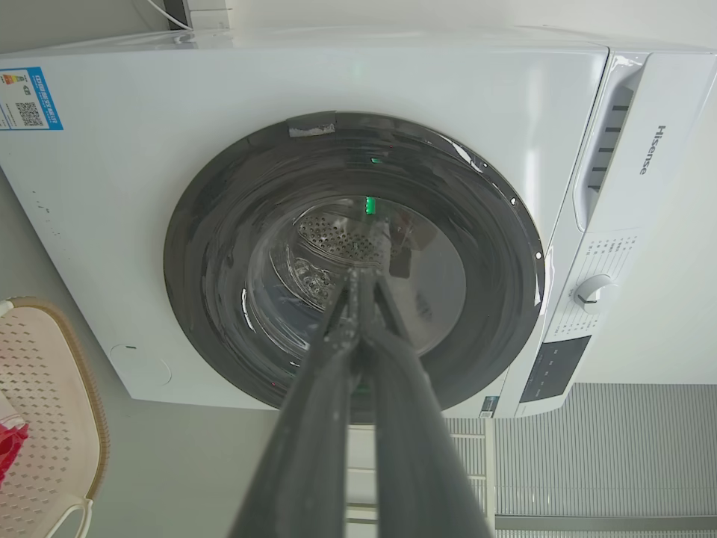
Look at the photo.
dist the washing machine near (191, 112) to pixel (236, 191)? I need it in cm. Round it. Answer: 10 centimeters.
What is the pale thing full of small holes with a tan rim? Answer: It is a basket, apparently for laundry.
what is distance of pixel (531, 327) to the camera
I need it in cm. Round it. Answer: 49 centimeters.
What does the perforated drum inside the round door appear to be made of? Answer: The perforated drum seems to be made of shiny metal.
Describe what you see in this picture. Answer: A white Hisense front-loading washing machine with a dark round door appears turned on its side in the view, with your gray gripper in front of it and a pale perforated basket holding something red nearby.
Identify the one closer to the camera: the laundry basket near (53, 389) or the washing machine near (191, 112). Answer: The washing machine.
